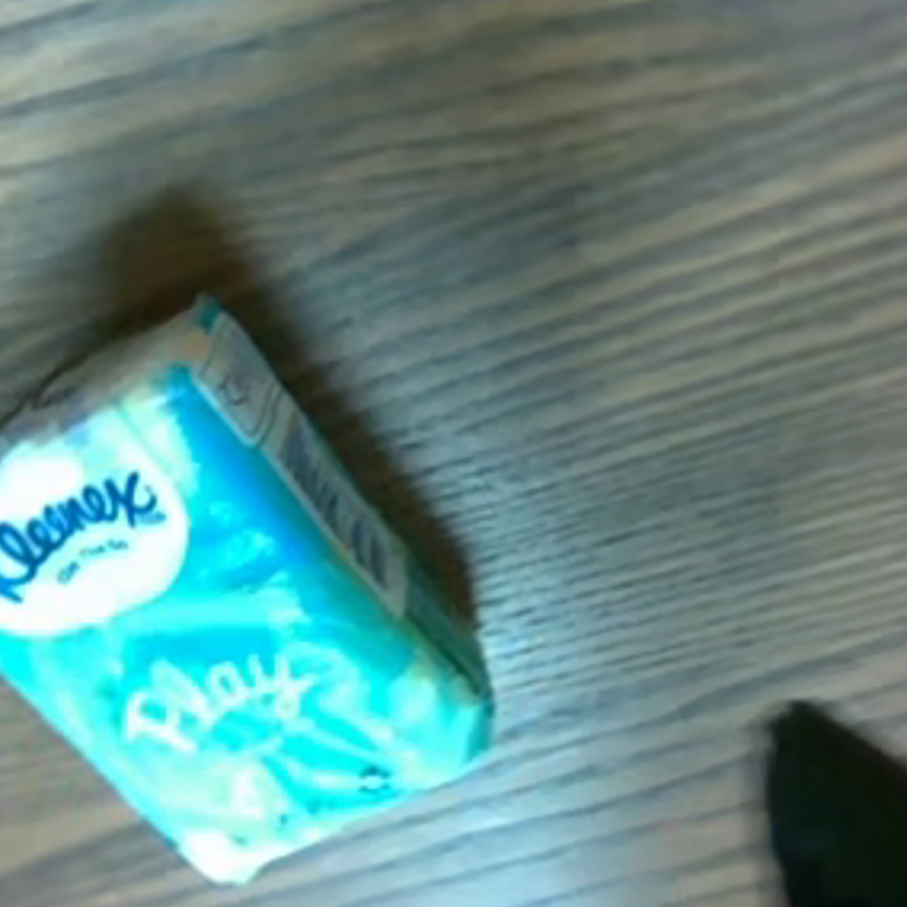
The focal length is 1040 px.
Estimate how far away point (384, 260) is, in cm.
14.3
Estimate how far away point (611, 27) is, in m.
0.13
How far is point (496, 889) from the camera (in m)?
0.20
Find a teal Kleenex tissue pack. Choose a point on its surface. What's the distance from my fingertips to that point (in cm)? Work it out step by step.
Where the fingertips would meet: pixel (359, 749), depth ≈ 9.5 cm
Teal Kleenex tissue pack: pixel (154, 560), depth ≈ 12.9 cm
Ahead = object depth - fingertip depth = 12.9 - 9.5 = 3.4 cm
Right of the fingertips ≈ -2.6 cm
Down from the fingertips ≈ -1.1 cm
Straight-line distance = √(ahead² + right² + down²) = √(3.4² + (-2.6)² + (-1.1)²) = 4.4 cm
